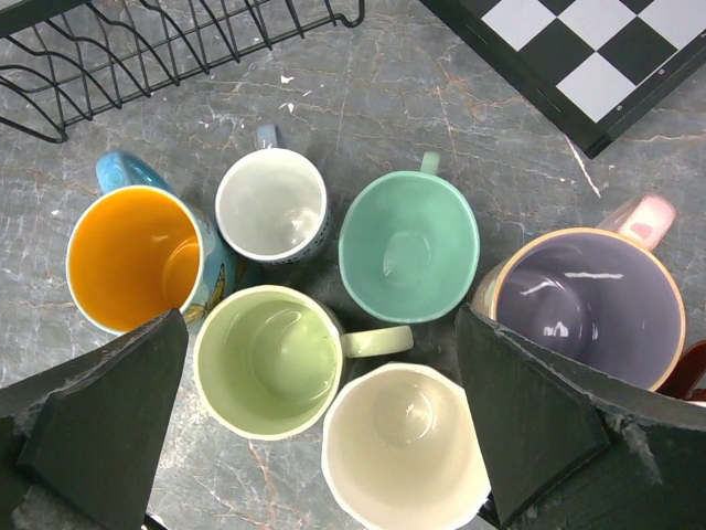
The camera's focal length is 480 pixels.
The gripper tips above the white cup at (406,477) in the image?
yes

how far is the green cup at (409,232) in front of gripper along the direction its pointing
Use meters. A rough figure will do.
0.16 meters

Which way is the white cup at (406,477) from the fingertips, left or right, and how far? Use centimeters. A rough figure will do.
right by 4 centimeters

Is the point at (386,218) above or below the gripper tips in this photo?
above

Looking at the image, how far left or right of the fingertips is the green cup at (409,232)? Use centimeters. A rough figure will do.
right by 6 centimeters

